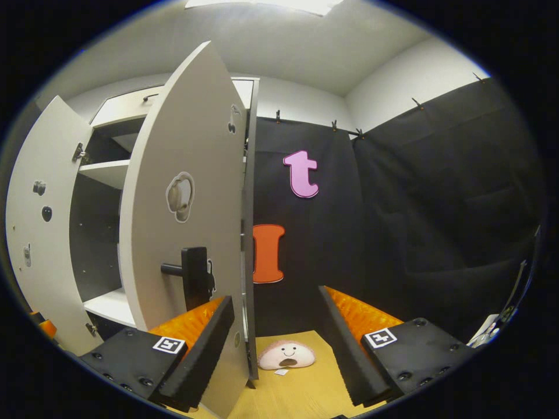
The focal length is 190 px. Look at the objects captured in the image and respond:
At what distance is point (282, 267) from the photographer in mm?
845

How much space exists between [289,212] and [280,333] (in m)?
0.770

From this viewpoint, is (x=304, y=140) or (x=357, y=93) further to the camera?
(x=357, y=93)

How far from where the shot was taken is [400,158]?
77.7 centimetres

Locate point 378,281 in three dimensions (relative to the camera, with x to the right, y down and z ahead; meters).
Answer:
(0.532, 0.430, 0.821)

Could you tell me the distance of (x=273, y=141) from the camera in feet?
3.072

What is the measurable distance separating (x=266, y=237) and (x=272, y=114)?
0.967 metres

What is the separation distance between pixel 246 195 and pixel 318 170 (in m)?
0.687

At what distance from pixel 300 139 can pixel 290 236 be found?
600 millimetres

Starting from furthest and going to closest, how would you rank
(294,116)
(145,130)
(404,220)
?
(294,116), (404,220), (145,130)

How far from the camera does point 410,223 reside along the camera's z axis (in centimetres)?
72.1

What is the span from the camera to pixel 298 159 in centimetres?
93.9

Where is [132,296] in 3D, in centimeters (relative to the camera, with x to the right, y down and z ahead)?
(-10.0, 6.8, 8.4)

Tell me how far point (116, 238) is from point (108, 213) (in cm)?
12.5

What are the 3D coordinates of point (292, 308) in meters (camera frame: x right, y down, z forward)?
(0.072, 0.579, 0.834)

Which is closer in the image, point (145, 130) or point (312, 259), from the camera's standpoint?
point (145, 130)

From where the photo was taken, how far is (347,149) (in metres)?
1.023

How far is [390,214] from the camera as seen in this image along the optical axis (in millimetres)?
828

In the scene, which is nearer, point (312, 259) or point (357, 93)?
point (312, 259)

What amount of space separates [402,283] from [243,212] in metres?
0.852

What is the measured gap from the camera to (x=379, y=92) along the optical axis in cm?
111.8

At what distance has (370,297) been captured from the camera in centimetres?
83.9

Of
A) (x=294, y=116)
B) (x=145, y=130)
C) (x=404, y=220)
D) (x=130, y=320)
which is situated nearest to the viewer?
(x=145, y=130)
